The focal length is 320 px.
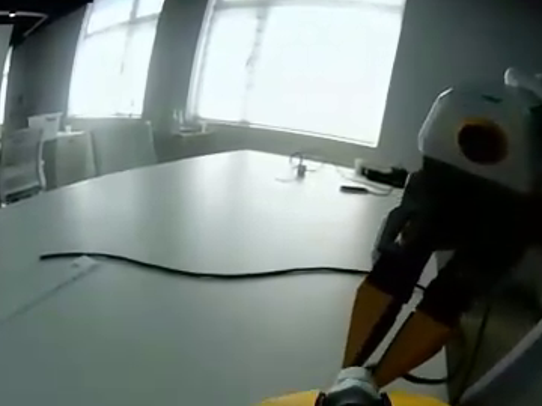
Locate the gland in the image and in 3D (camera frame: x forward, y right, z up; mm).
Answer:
[353,394], at (95, 26, -68)

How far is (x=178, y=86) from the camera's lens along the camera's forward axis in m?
2.891

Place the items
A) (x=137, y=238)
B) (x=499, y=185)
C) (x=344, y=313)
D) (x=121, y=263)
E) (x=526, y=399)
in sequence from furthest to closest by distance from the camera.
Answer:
(x=137, y=238)
(x=121, y=263)
(x=344, y=313)
(x=526, y=399)
(x=499, y=185)

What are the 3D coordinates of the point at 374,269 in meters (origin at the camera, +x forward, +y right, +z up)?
(0.161, 0.055, -0.036)

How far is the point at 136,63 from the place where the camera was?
3144 millimetres

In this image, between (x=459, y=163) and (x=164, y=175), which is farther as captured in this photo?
(x=164, y=175)

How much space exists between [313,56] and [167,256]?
220.2 centimetres

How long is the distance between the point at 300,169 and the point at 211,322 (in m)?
1.187

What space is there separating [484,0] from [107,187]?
8.363 ft

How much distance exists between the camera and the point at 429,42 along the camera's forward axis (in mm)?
1878

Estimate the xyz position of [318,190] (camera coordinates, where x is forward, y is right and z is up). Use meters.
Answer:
(1.210, 0.180, 0.049)

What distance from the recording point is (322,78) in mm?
2323

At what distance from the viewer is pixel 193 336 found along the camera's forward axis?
1.203 ft

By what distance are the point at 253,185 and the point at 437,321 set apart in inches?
41.44

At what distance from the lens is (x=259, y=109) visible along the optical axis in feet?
8.555

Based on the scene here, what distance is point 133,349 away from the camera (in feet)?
1.077

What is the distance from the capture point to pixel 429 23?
6.057ft

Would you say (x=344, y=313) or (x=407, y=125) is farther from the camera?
(x=407, y=125)
